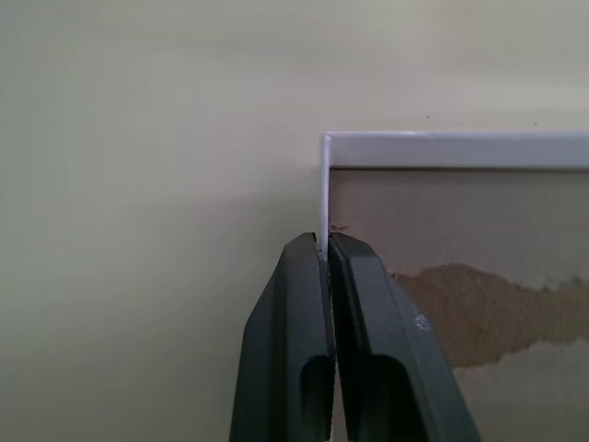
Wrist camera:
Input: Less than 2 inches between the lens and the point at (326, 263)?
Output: No.
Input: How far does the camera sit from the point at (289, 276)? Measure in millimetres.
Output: 70 millimetres.
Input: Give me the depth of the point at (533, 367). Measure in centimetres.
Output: 10.0 centimetres.
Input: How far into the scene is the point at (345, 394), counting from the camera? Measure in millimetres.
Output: 68 millimetres.
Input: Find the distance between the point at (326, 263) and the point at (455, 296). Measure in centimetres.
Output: 4.4 centimetres.
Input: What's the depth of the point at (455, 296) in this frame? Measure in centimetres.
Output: 10.1 centimetres.
